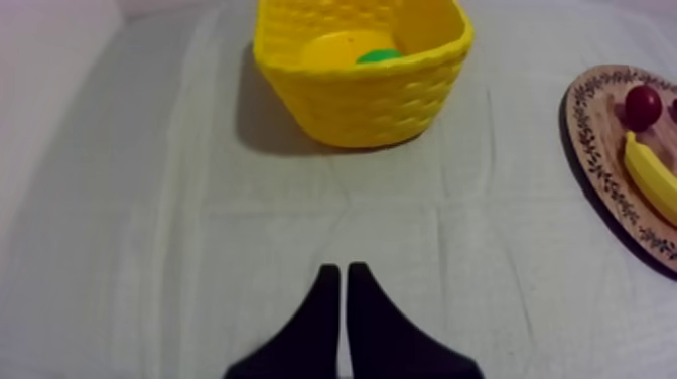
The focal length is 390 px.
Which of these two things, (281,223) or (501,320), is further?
(281,223)

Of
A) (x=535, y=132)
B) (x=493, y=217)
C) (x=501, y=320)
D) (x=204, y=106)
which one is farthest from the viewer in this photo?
(x=204, y=106)

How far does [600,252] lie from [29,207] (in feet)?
2.044

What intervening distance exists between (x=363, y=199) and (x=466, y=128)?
140 mm

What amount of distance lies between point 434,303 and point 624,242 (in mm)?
202

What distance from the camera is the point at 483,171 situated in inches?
14.00

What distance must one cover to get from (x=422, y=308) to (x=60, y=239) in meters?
0.369

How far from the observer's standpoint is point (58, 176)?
0.392 meters

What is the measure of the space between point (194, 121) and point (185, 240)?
156 mm

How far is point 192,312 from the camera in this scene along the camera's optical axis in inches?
11.44

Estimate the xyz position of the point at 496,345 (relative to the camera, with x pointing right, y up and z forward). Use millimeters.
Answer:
(118, -114, 259)

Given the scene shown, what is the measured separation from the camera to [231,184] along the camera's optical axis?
365 mm

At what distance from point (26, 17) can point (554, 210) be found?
2.208 feet

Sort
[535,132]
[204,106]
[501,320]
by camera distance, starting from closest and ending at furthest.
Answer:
1. [501,320]
2. [535,132]
3. [204,106]

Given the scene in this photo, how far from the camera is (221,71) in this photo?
473mm

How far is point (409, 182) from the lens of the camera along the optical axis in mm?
353

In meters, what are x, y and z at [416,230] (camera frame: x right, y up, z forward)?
(0.066, -0.032, 0.325)

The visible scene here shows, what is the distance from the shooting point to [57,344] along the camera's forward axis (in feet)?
0.889

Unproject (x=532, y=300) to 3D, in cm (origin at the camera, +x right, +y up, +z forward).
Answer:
(15.6, -8.7, 27.7)

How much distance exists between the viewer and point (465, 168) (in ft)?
1.175

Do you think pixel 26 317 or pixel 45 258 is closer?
pixel 26 317

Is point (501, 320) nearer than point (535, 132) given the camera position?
Yes

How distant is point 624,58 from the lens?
17.96 inches
